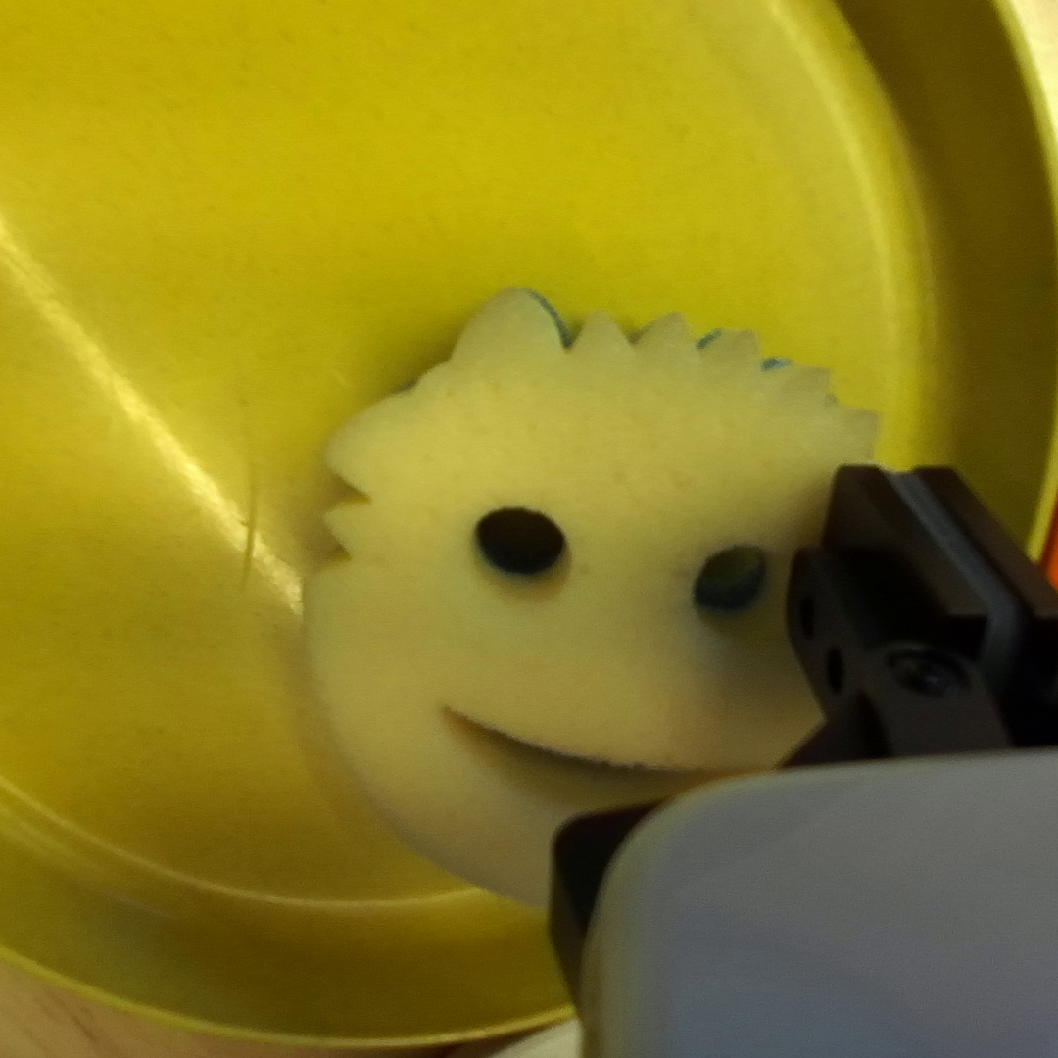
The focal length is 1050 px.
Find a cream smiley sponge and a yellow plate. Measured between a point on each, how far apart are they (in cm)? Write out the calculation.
Cream smiley sponge: at (556, 674), depth ≈ 17.0 cm
Yellow plate: at (21, 251), depth ≈ 19.1 cm
Gap across the image ≈ 12.1 cm
Depth gap = 19.1 - 17.0 = 2.1 cm
Distance = √(gap across the image² + depth gap²) = √(12.1² + 2.1²) = 12.3 cm
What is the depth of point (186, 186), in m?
0.189
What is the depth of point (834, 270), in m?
0.195
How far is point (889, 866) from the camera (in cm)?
7.2
